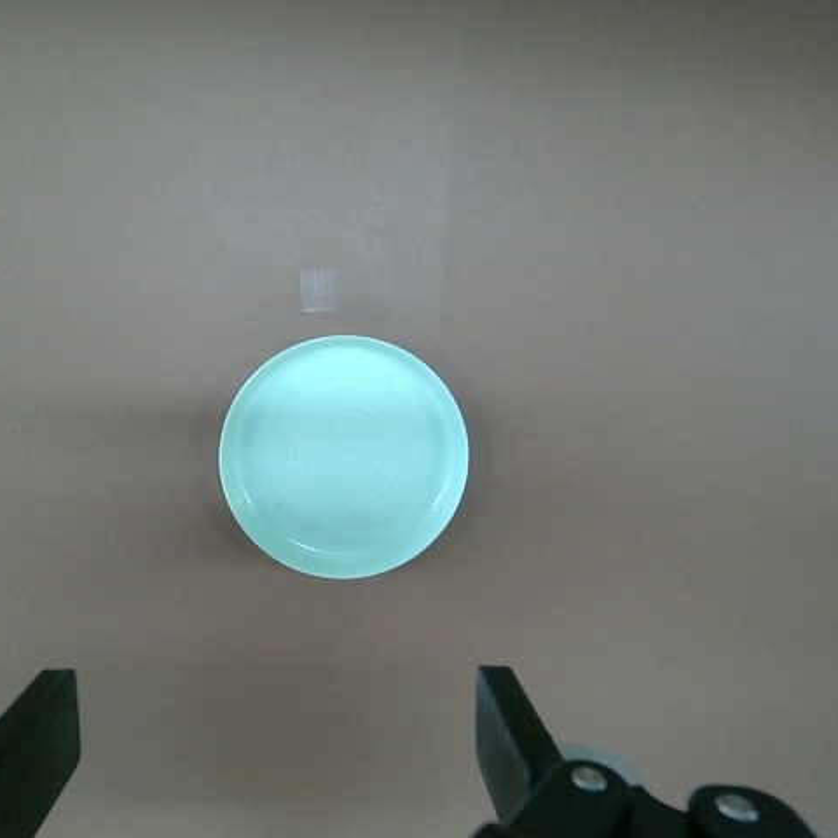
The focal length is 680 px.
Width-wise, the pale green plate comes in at 18.6 centimetres.
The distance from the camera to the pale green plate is 51.8 centimetres.
